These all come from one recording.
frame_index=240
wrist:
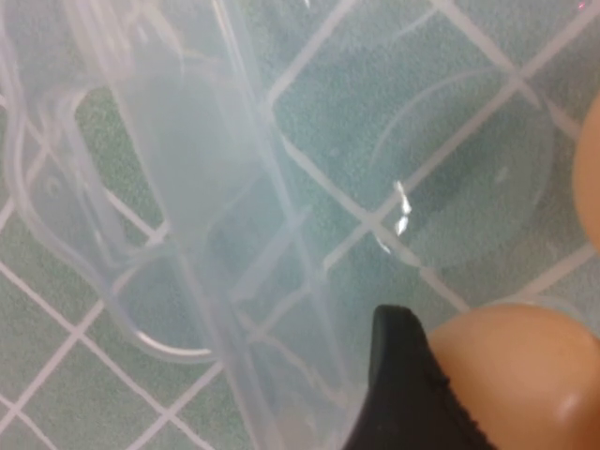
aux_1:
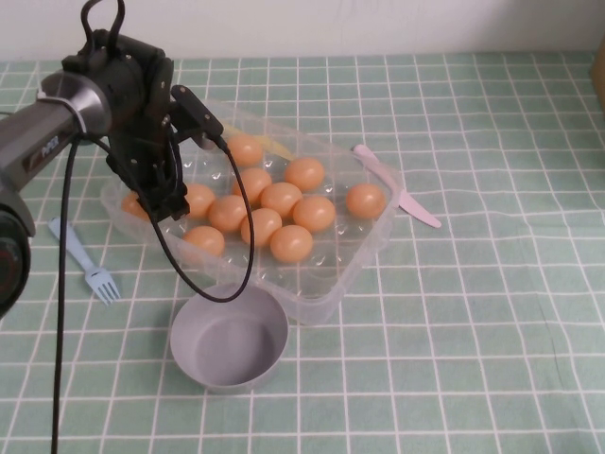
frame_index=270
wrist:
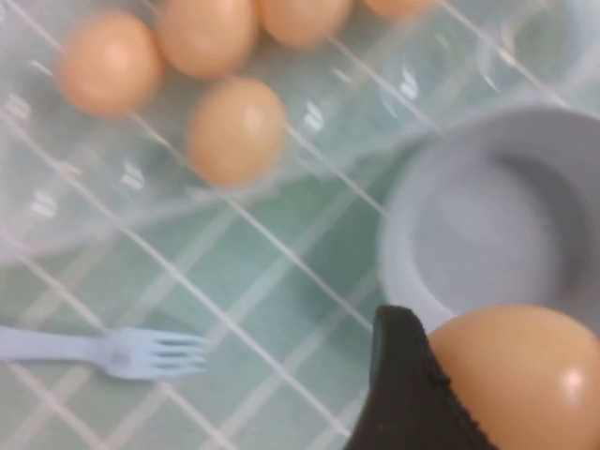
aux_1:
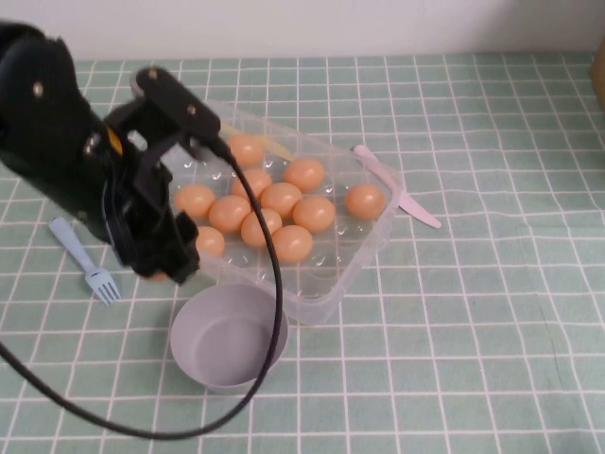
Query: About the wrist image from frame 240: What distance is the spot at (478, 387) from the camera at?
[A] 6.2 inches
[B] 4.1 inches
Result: [B]
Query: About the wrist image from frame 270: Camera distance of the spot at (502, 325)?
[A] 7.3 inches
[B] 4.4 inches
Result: [B]
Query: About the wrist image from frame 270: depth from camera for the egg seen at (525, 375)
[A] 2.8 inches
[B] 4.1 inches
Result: [B]
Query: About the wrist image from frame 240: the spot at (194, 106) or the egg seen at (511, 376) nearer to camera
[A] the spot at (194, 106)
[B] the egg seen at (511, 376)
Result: [B]
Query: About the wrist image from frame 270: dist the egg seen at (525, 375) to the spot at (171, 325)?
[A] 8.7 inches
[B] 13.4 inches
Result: [A]
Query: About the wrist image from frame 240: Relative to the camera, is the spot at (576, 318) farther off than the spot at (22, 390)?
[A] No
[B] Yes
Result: [A]
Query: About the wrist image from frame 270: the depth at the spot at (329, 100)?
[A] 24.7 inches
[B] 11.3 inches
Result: [B]
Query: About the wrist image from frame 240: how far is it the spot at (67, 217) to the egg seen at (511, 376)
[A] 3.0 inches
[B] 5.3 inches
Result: [B]
